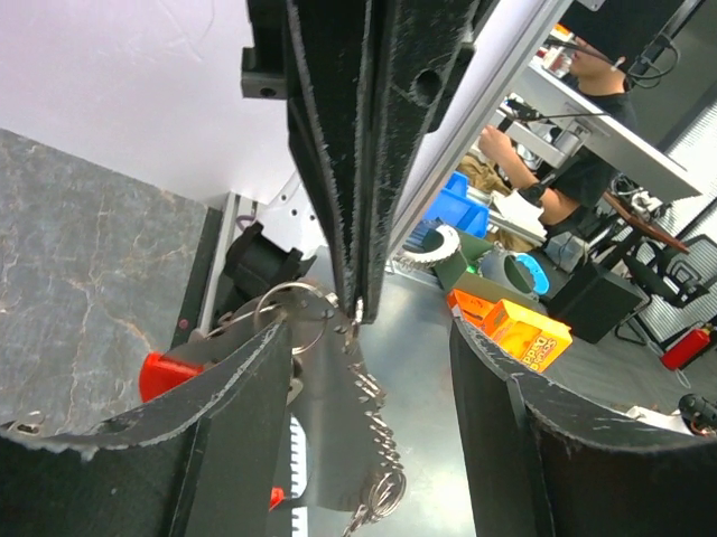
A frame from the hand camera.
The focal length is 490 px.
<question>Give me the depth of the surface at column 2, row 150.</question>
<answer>roughly 0.62 metres</answer>
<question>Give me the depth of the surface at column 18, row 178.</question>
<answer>roughly 0.60 metres</answer>
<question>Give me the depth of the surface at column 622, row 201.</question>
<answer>roughly 2.92 metres</answer>
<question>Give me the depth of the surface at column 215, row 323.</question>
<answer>roughly 0.56 metres</answer>
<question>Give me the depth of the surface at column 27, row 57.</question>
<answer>roughly 0.65 metres</answer>
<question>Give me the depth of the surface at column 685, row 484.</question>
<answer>roughly 0.04 metres</answer>
